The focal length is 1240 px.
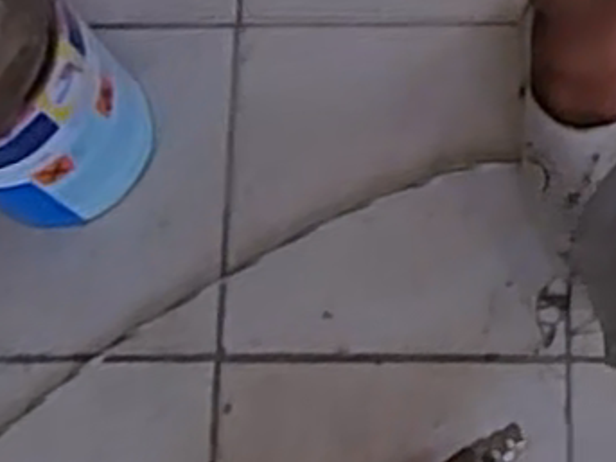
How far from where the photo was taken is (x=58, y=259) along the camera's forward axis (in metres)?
1.151

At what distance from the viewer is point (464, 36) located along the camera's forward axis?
1139 mm

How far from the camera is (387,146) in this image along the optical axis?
113.0 centimetres

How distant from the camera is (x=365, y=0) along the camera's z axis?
1172 mm

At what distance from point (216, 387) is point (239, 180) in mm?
185

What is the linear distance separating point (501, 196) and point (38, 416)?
0.442 m

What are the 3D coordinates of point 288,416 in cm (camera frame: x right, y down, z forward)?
(-1.6, 15.9, 108.3)

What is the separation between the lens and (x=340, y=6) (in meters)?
1.176

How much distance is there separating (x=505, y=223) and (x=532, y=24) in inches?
6.79

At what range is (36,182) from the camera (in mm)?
1066

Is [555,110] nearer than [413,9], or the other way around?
[555,110]

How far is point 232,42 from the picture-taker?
118.1cm

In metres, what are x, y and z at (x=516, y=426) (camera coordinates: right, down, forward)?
(0.170, 0.161, 1.010)

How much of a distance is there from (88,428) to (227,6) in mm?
399

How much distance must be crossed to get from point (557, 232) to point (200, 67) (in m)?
0.364

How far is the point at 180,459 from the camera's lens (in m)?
1.093

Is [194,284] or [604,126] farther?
[194,284]

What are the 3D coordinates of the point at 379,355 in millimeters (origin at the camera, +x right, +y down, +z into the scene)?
(62, 106, 1075)

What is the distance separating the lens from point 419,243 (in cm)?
109.2

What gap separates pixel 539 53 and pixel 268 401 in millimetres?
377
